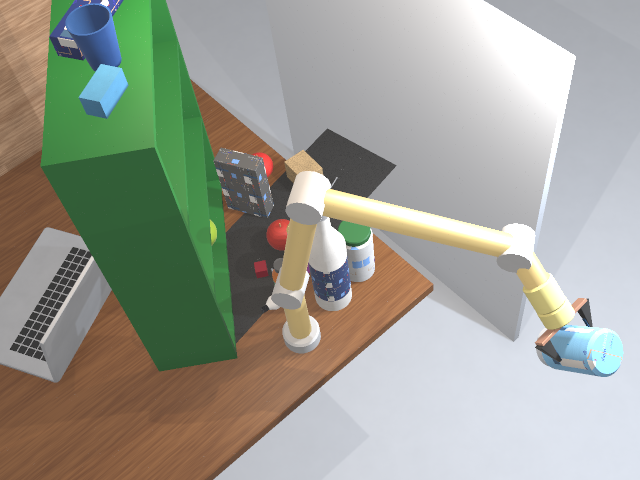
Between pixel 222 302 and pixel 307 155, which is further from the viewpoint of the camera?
pixel 307 155

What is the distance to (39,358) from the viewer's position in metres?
1.73

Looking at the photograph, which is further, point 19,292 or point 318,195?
point 19,292

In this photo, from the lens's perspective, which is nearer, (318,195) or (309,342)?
(318,195)

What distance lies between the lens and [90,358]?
173.3 centimetres

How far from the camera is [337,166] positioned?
195.0cm

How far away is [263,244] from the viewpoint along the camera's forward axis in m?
1.85

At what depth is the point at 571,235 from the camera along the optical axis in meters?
2.59

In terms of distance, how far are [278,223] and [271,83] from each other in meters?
1.38

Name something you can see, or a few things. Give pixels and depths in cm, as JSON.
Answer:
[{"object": "jar", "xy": [358, 250], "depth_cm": 166.9}, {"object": "cup", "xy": [99, 41], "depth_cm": 120.3}]

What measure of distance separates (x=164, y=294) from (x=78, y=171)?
350 millimetres

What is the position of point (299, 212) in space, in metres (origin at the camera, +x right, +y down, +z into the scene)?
(-0.031, -0.041, 1.286)

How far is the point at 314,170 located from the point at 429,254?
726 millimetres

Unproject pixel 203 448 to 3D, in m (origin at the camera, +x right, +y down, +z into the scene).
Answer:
(-0.218, 0.391, 1.602)

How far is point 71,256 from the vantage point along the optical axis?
1864 millimetres

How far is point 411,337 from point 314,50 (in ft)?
2.79

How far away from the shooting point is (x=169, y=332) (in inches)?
62.25

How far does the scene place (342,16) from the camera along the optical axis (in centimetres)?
204.4
